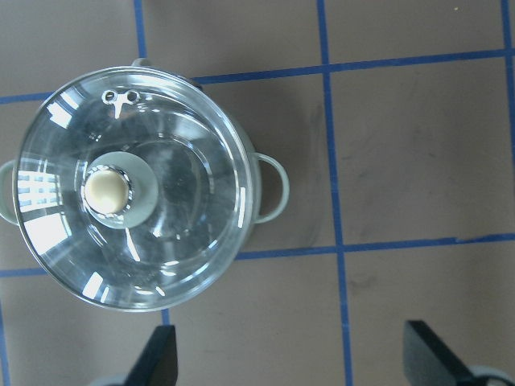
On the horizontal axis of the image, the pot at (137, 176) is positioned relative to the gripper on the left.
camera-frame move from the beige knob at (106, 189) to the pot at (137, 176): 0.7 inches to the right, 0.5 inches up and 0.9 inches forward
